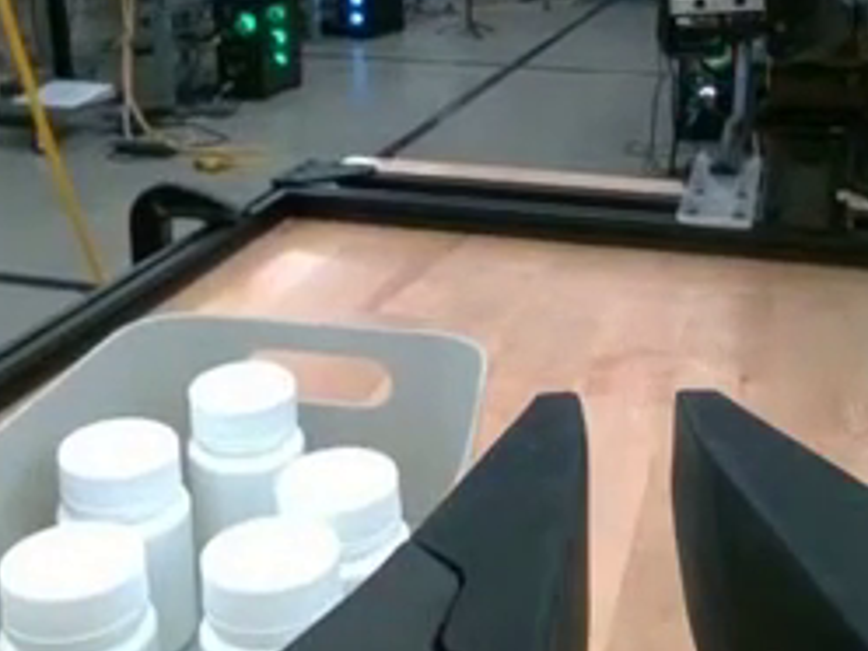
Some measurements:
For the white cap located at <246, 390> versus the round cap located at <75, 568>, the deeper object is the white cap.
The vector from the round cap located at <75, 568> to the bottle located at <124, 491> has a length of 5.1 centimeters.
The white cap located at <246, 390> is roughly 3.5 centimeters across.
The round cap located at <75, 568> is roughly 3.5 centimeters across.
